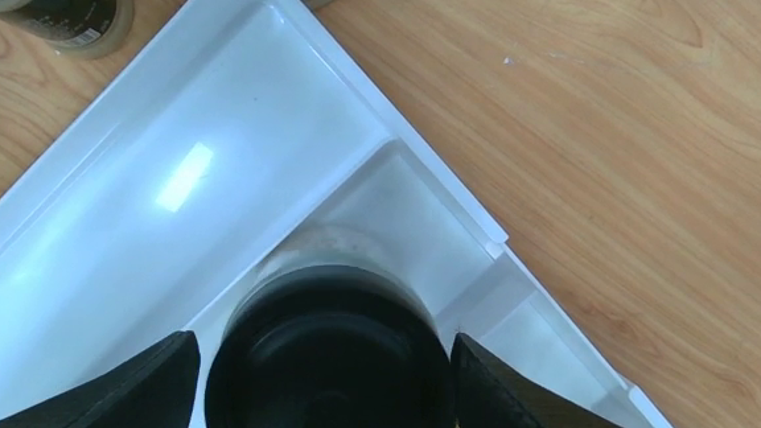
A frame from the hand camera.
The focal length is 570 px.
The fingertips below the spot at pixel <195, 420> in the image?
Nope.
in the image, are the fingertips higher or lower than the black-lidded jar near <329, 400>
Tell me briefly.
The fingertips are higher in the image.
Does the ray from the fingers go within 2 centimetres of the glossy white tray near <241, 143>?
Nope.
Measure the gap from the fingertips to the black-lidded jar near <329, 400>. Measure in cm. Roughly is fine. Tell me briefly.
From the end effector fingertips to the black-lidded jar near <329, 400> it is 2 centimetres.
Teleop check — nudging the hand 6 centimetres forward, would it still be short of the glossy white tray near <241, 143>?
Yep.
